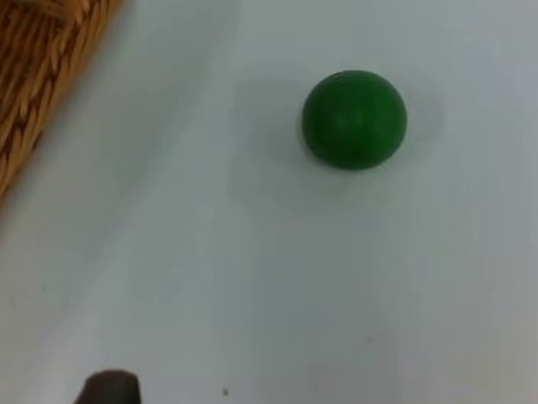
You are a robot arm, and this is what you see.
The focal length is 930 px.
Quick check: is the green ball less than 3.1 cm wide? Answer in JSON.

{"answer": false}

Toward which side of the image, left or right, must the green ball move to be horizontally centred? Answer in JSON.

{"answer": "left"}

